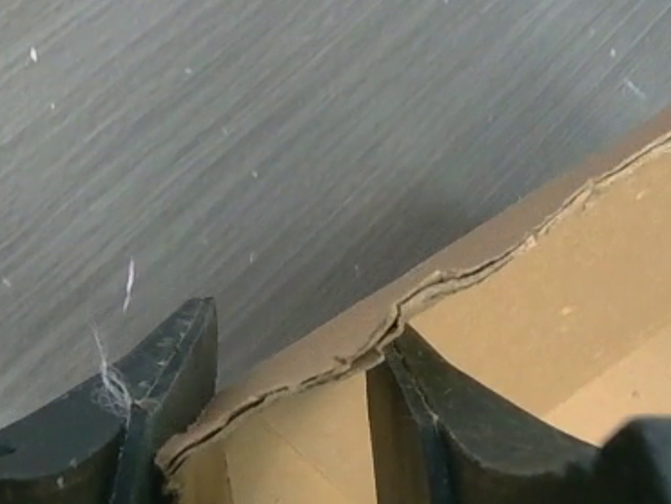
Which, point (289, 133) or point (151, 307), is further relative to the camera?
point (289, 133)

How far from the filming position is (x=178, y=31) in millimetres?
358

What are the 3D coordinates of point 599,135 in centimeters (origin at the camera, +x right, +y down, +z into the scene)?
(15.2, -6.8, 41.8)

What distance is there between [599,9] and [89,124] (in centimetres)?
30.4

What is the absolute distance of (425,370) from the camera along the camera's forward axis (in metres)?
0.10

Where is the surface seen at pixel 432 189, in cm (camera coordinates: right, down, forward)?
(5.2, -3.4, 38.5)

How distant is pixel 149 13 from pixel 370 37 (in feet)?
0.39

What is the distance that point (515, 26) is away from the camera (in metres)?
0.41

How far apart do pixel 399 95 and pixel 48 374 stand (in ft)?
0.75

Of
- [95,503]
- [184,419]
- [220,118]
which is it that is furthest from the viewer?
[220,118]

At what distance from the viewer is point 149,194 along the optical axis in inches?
13.56

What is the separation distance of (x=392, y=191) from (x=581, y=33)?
157 mm

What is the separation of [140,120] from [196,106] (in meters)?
0.03

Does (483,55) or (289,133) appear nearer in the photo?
(289,133)

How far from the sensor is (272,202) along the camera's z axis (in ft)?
1.18

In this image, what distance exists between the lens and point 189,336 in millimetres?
118

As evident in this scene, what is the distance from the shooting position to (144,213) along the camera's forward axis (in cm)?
34.3

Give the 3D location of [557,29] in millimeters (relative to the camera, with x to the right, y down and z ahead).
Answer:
(130, -130, 419)

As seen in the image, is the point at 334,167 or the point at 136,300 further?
the point at 334,167

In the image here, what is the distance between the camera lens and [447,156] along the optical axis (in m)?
0.39

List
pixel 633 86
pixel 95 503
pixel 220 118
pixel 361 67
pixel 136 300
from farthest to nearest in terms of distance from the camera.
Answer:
pixel 633 86 → pixel 361 67 → pixel 220 118 → pixel 136 300 → pixel 95 503

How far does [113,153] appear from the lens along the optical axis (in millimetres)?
342

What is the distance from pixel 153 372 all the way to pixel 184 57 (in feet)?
0.94
